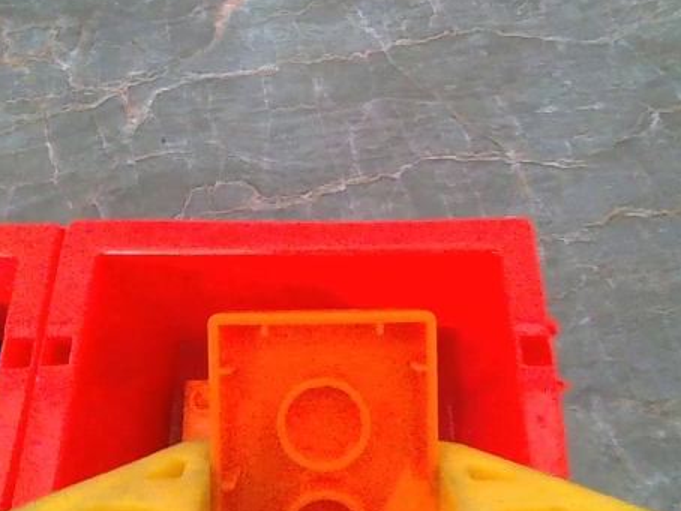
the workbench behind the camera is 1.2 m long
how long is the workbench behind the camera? it's 1.2 m long.
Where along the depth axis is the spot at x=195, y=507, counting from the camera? 0.069 meters
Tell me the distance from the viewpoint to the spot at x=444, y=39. 0.279 meters
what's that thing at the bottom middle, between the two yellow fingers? a hollow orange plastic block
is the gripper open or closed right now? it's closed around something, with a finger on each side of it.
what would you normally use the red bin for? it's for storing and sorting small parts or other items.
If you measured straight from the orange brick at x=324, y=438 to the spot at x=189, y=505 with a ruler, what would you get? 0.023 meters
